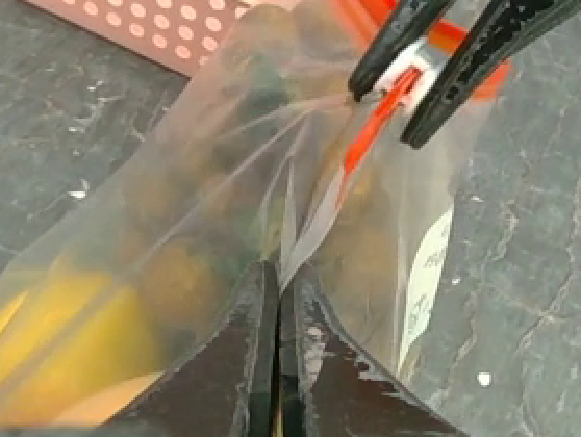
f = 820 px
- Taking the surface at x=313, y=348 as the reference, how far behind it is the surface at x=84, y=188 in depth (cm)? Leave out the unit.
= 31.6
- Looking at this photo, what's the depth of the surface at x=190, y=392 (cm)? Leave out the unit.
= 8.9
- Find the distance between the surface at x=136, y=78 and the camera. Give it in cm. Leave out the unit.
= 46.6
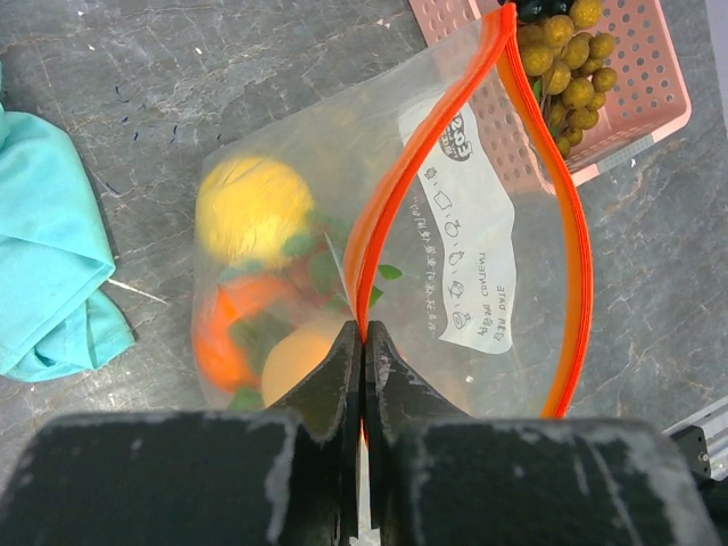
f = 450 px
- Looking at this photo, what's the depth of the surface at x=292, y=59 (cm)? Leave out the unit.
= 36.8
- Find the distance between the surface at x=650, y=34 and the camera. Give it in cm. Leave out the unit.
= 42.4
